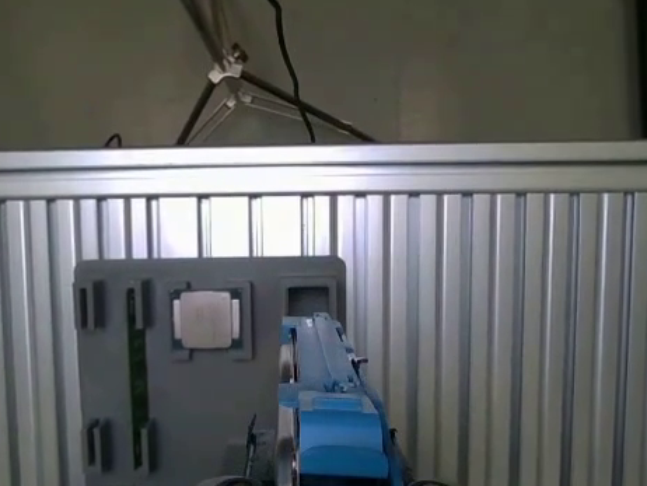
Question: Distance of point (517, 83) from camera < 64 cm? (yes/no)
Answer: no

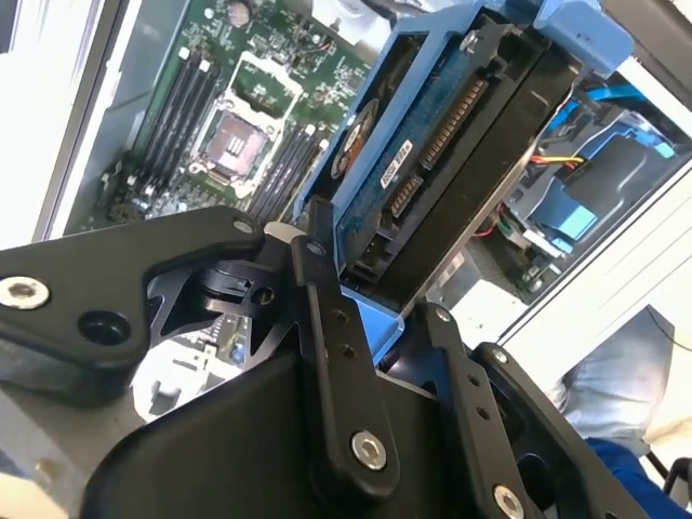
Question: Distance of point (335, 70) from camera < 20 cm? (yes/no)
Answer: no

